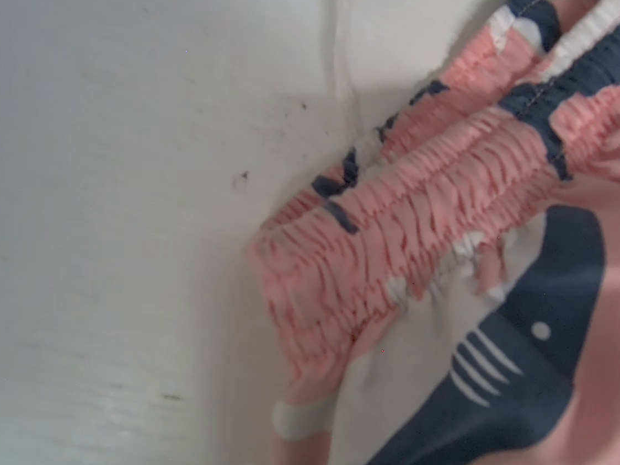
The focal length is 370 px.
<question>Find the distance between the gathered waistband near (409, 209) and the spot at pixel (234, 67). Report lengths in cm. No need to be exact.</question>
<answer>About 5 centimetres.</answer>
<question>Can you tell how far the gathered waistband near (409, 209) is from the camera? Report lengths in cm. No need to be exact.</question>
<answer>Roughly 8 centimetres.</answer>
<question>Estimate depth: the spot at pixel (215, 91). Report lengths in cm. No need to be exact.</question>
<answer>About 9 centimetres from the camera.</answer>
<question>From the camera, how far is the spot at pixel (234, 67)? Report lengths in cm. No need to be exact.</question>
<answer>It's roughly 9 centimetres from the lens.</answer>
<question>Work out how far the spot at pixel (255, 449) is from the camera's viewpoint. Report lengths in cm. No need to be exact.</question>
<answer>The camera is 10 centimetres from the spot at pixel (255, 449).</answer>
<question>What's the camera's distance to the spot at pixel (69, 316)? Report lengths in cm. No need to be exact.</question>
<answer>Roughly 9 centimetres.</answer>
